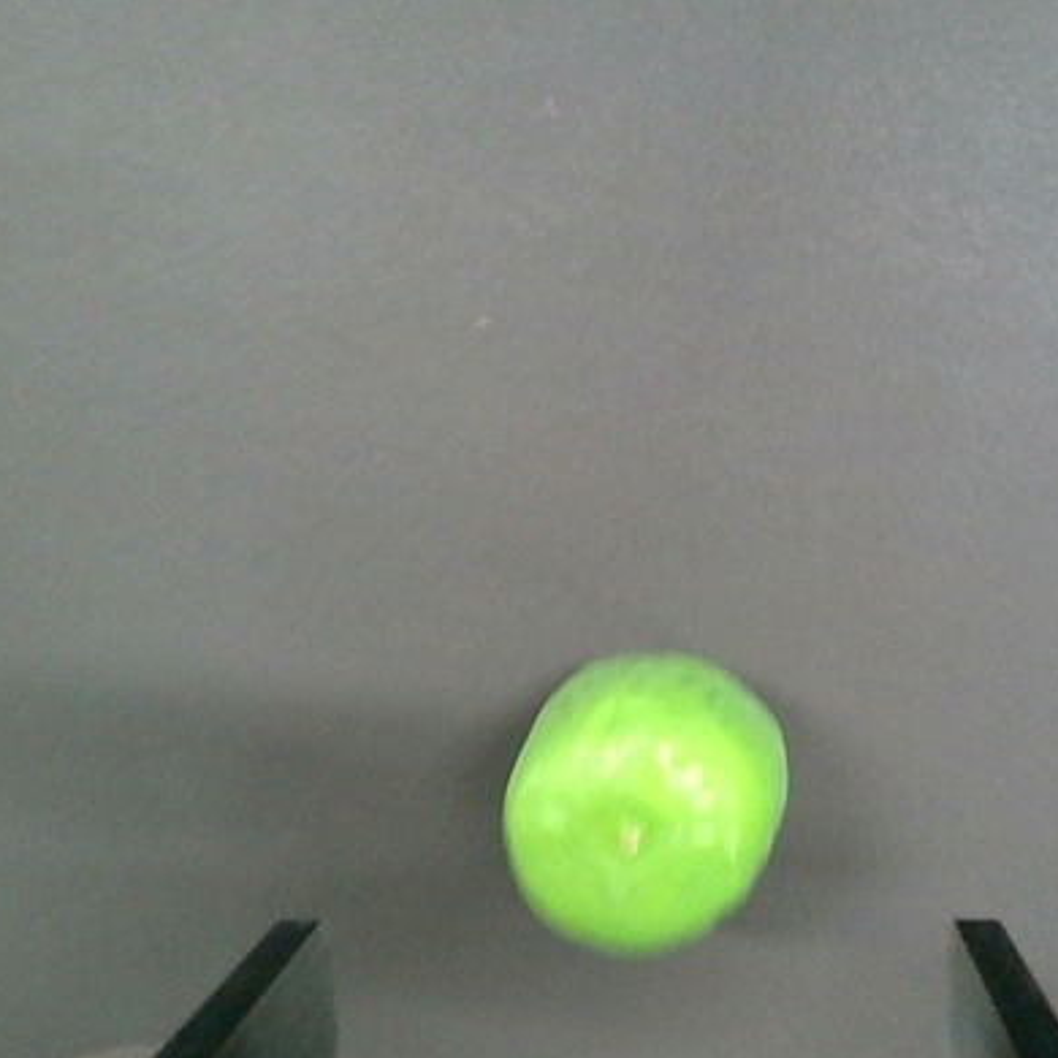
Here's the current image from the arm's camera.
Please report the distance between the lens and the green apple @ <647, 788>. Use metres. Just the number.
0.25
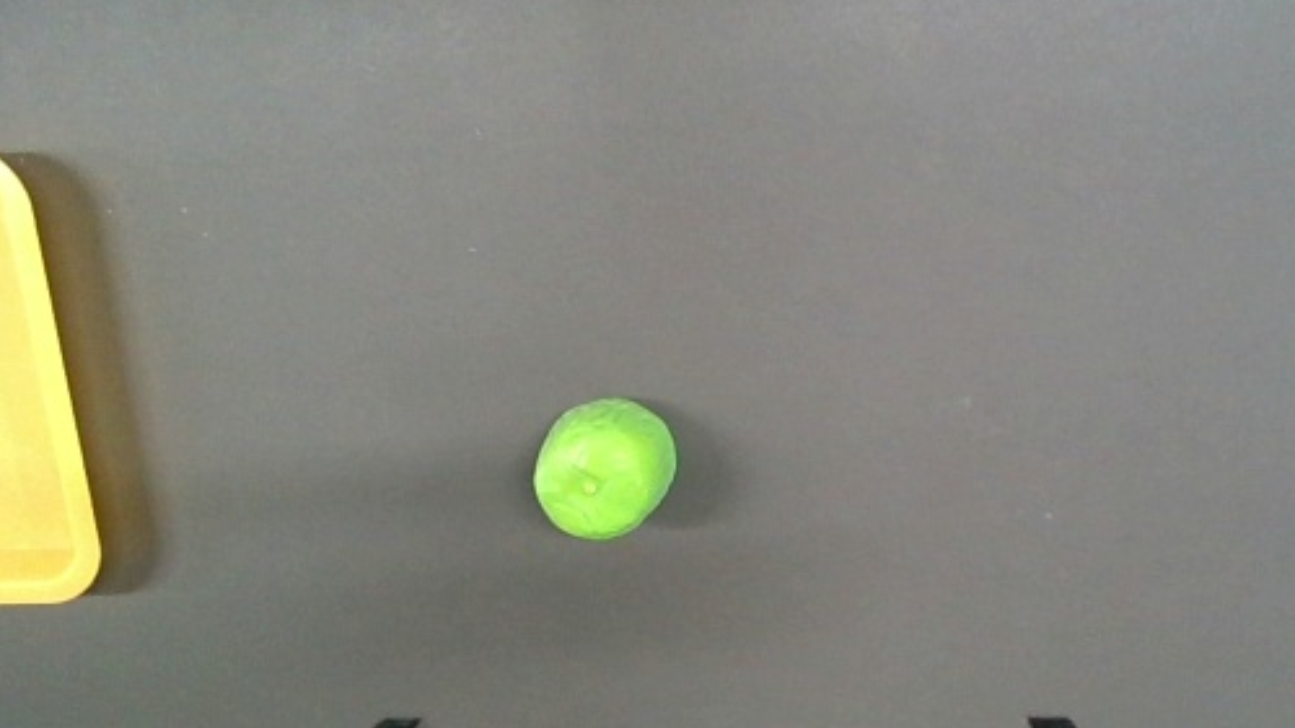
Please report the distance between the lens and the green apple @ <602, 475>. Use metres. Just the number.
0.53
